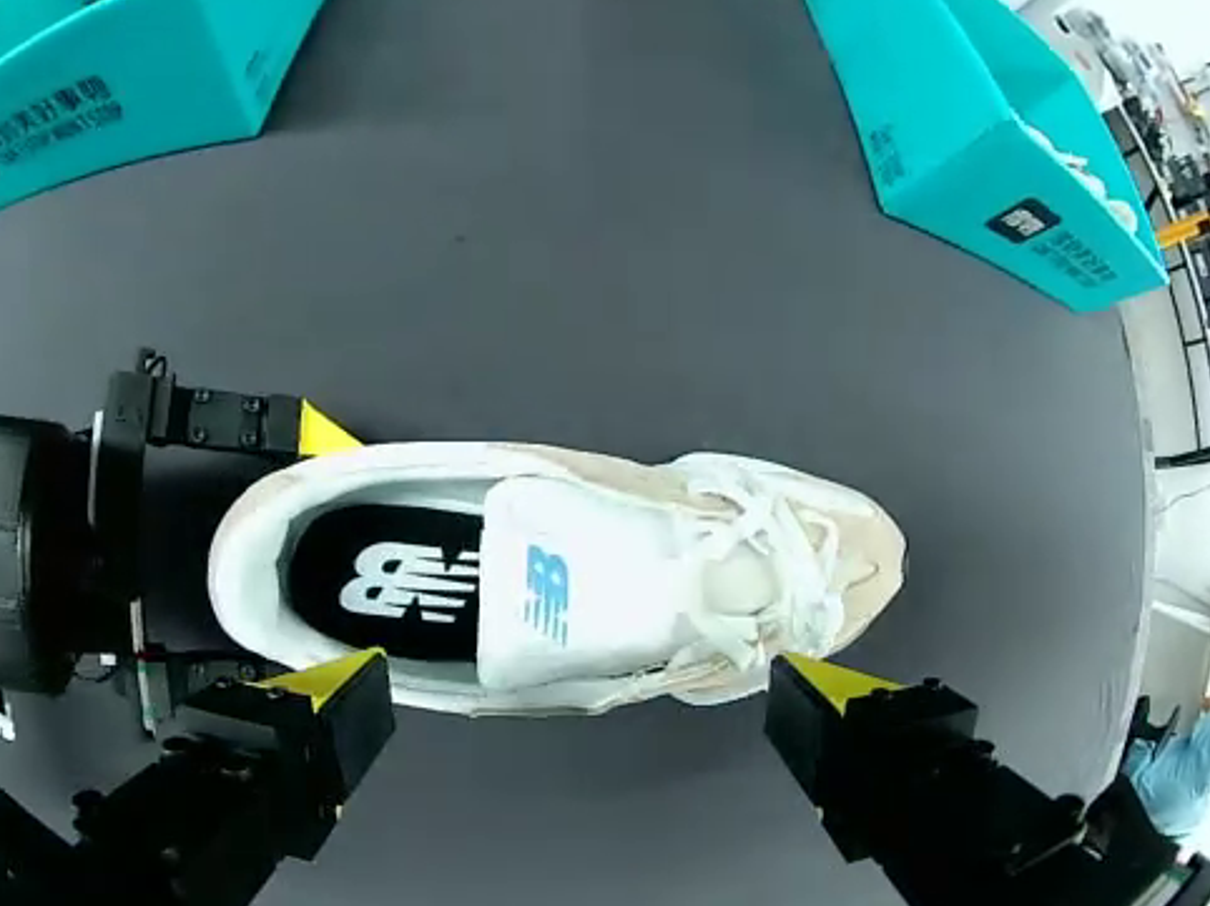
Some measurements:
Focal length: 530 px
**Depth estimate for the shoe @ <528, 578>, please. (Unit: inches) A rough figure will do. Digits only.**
6

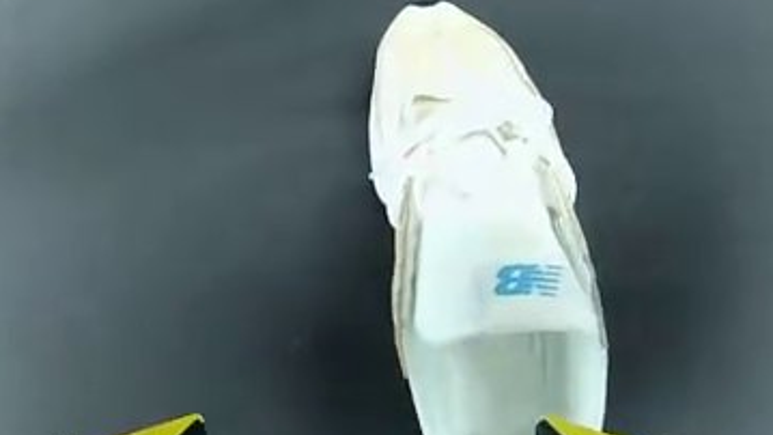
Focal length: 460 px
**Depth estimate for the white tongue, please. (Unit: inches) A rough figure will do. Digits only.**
6

